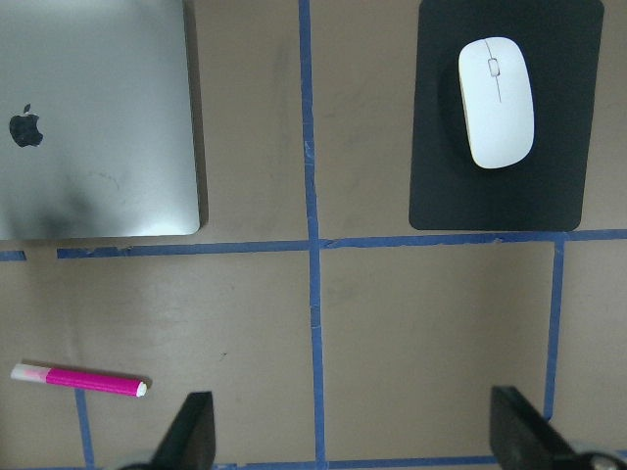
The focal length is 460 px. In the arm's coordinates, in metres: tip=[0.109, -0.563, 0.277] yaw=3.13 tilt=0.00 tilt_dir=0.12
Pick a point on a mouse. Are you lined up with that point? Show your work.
Mouse: pixel (495, 85)
Going straight down, the gripper lands at: (330, 261)
Offset right in the picture ~ 0.144 m
Offset up in the picture ~ 0.157 m
Picture right, in the arm's axes = (cos(yaw), sin(yaw)) = (cos(3.13), sin(3.13)) = (-1.000, 0.012)
Picture up, in the arm's axes = (-sin(yaw), cos(yaw)) = (-0.012, -1.000)
Move = offset right * picture right + offset up * picture up = 0.144 * (-1.000, 0.012) + 0.157 * (-0.012, -1.000) = (-0.146, -0.155) m
New position = tip + move = (0.109, -0.563) + (-0.146, -0.155) = (-0.037, -0.718) m
Length of the move = sqrt((-0.146)**2 + (-0.155)**2) = 0.213 m
Lined up (within 0.02 m)? 0.213 >= 0.02, so no
